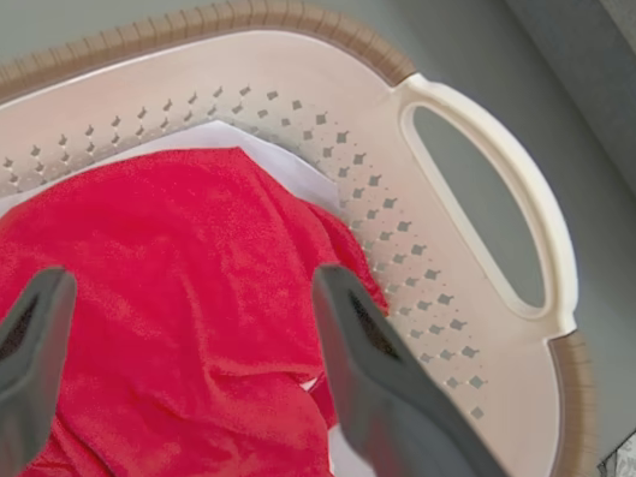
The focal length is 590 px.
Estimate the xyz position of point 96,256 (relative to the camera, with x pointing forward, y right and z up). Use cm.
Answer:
(23.3, -9.1, -0.8)

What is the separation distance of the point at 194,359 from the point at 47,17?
0.858 ft

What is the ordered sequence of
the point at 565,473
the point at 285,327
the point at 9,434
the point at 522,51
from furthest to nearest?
the point at 522,51 > the point at 285,327 > the point at 565,473 > the point at 9,434

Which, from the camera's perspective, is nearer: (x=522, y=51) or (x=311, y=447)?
(x=311, y=447)

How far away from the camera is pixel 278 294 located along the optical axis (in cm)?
25.5

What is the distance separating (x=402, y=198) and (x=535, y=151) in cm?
23.7

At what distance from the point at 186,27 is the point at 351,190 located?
4.32 inches

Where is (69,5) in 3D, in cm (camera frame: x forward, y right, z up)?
(36.2, -16.1, 15.5)

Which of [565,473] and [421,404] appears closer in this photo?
[421,404]

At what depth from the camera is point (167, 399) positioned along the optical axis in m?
0.225

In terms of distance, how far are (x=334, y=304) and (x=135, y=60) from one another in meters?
0.164

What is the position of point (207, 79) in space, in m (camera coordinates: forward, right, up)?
(0.248, -0.047, 0.068)

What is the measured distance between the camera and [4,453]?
69 mm

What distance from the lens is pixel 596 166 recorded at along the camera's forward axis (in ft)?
1.569

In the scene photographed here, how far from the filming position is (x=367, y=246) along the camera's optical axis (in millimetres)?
300

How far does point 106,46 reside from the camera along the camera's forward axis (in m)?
0.209

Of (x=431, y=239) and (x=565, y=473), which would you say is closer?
(x=565, y=473)

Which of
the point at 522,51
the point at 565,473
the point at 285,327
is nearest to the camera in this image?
the point at 565,473

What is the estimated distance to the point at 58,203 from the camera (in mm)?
234

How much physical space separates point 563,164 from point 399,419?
1.430ft

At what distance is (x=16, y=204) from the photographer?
0.230m

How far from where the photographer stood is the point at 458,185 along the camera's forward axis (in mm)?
437

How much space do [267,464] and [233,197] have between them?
0.375 feet
